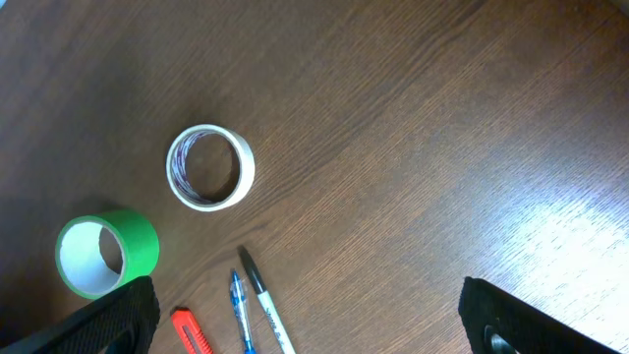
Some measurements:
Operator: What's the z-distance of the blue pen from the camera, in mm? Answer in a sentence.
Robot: The estimated depth of the blue pen from the camera is 350 mm.
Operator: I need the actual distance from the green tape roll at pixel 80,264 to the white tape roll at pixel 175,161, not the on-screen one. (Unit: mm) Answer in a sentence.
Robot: Taking depth into account, the green tape roll at pixel 80,264 and the white tape roll at pixel 175,161 are 163 mm apart.
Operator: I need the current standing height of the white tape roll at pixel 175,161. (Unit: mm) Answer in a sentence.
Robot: As it sits, the white tape roll at pixel 175,161 is 23 mm tall.
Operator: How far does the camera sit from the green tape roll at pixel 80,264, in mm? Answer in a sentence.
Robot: The scene depth at the green tape roll at pixel 80,264 is 356 mm.
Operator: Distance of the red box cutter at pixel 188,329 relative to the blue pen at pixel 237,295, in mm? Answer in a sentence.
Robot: The red box cutter at pixel 188,329 lies at a distance from the blue pen at pixel 237,295 of about 76 mm.
